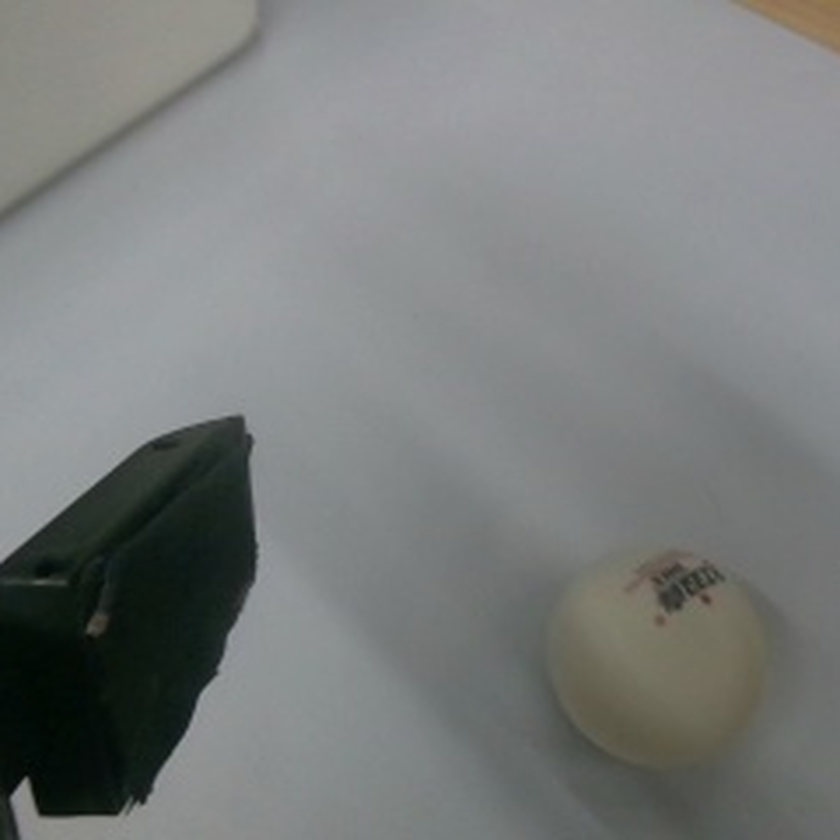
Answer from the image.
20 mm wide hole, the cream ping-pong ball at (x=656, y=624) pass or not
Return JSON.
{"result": false}
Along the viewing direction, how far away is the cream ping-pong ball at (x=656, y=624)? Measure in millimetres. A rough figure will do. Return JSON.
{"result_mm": 128}
